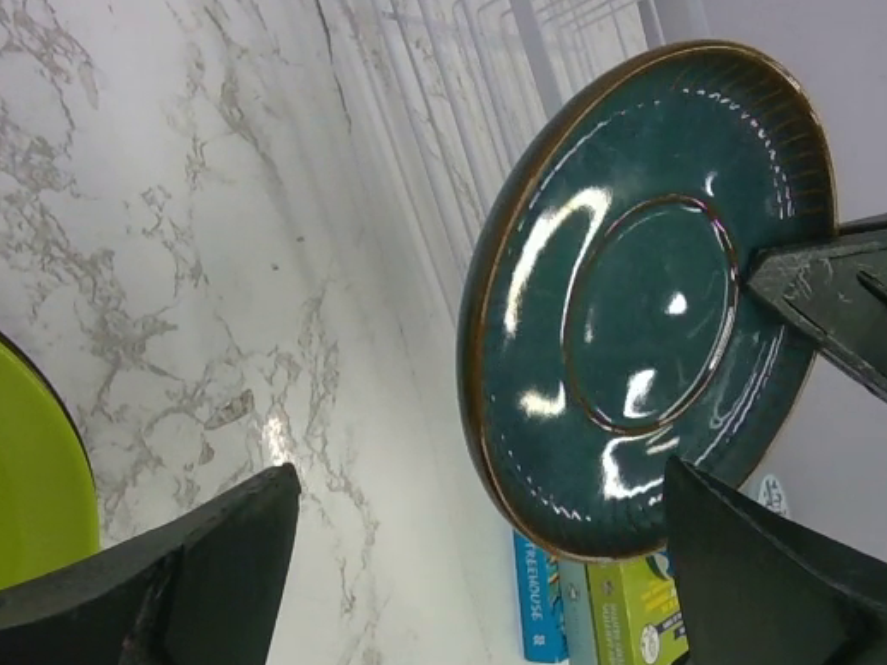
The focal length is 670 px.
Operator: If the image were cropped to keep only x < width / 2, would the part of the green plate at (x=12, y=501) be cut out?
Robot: no
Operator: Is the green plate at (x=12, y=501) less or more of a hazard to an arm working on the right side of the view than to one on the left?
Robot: less
